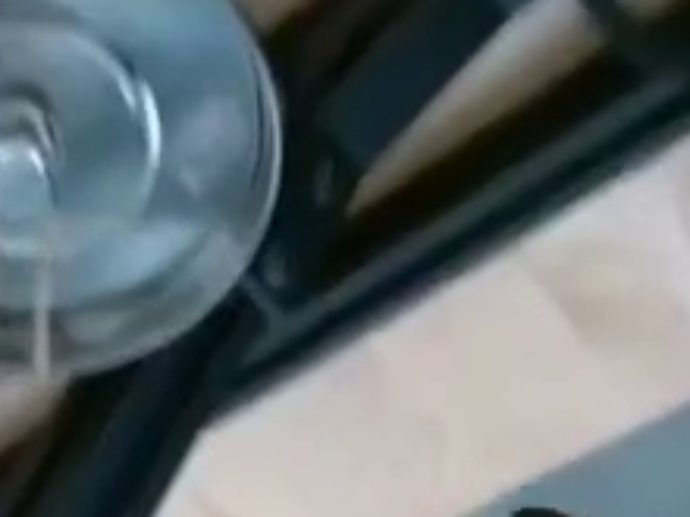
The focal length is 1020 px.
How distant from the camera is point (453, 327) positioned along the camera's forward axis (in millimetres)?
288

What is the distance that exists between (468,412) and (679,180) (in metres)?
0.085

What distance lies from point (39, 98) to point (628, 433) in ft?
0.788

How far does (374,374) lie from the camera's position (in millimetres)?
293

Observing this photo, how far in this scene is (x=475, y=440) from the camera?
0.318 meters

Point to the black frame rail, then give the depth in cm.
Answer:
(152, 405), 17.4 cm

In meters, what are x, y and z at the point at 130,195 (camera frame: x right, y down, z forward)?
(-0.032, -0.009, 0.148)

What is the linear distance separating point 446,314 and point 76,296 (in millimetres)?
149

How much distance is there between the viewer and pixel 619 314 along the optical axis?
297 millimetres

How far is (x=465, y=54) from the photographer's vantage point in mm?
205

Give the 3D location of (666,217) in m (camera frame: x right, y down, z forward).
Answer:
(0.078, -0.009, 0.280)

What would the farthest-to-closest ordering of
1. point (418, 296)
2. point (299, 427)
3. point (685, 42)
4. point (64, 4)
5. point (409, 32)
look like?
point (299, 427), point (418, 296), point (685, 42), point (409, 32), point (64, 4)

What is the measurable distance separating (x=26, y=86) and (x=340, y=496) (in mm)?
216

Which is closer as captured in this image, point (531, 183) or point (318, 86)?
point (318, 86)

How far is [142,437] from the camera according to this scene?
173 millimetres

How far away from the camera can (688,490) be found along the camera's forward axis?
1.480 meters

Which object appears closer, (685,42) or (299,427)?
(685,42)

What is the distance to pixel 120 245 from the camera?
15.1cm
